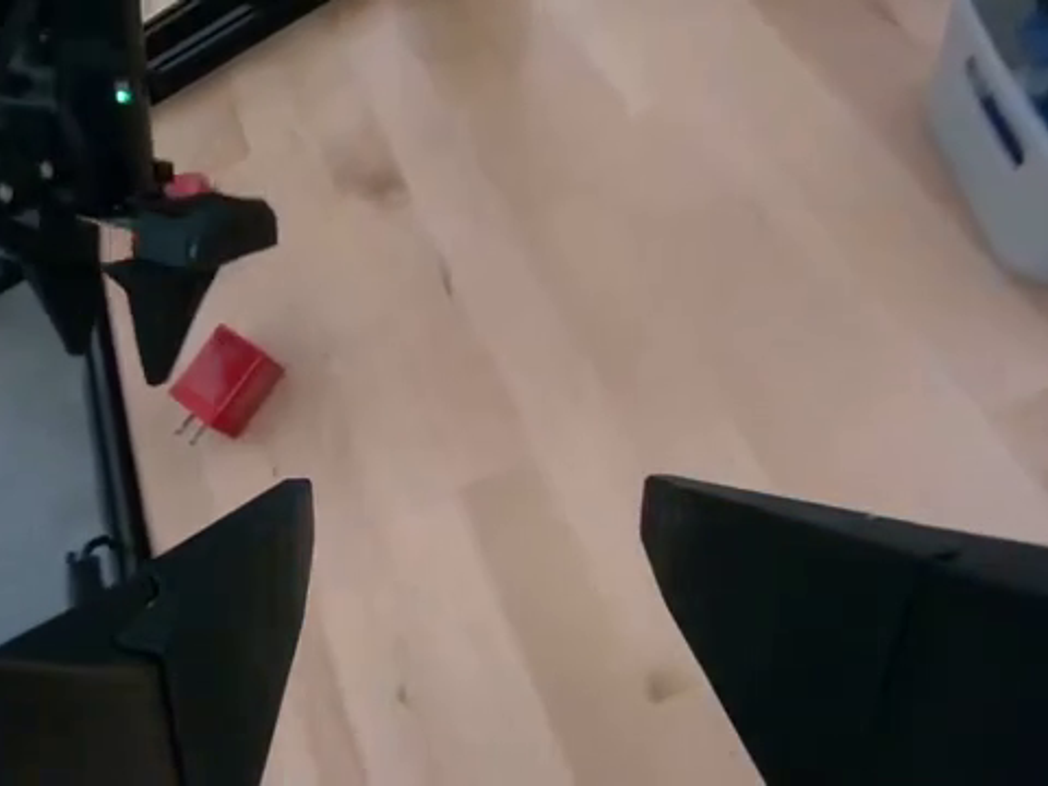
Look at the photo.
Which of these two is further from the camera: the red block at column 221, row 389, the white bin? the red block
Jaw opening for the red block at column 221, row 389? 4.9cm
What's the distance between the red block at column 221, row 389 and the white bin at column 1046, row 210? 40.6cm
